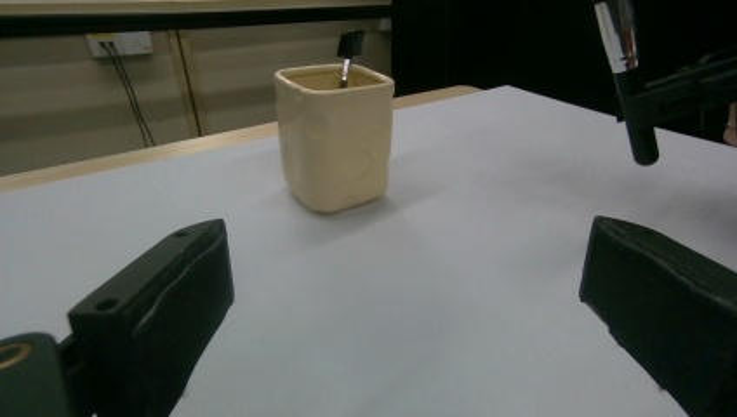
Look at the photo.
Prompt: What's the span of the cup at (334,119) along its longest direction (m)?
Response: Roughly 0.134 m

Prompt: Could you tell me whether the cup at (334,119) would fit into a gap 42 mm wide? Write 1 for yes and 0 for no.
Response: 0

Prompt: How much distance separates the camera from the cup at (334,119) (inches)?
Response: Roughly 11.0 in

